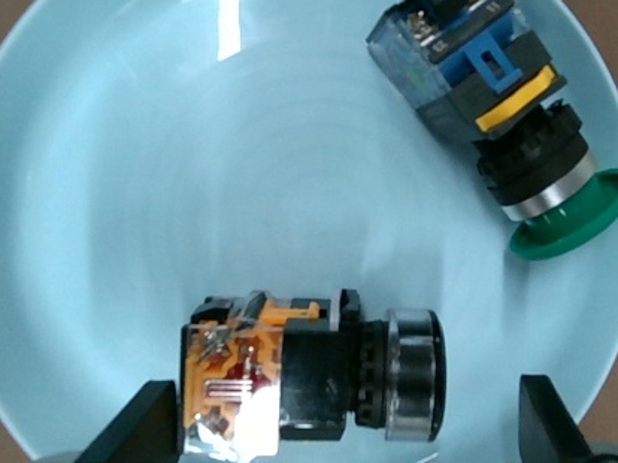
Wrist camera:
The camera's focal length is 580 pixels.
(1) In a mirrored copy of this image, which would be further left, the green cap located at (x=575, y=218) or the orange switch?
Solution: the green cap
(2) Suppose the green cap located at (x=575, y=218) gets nudged to the left in the picture; would it end up more centred?
Solution: yes
(3) Zoomed in at the bottom of this image and scrolling up, which of the green cap located at (x=575, y=218) or the orange switch comes into view first?
Solution: the orange switch
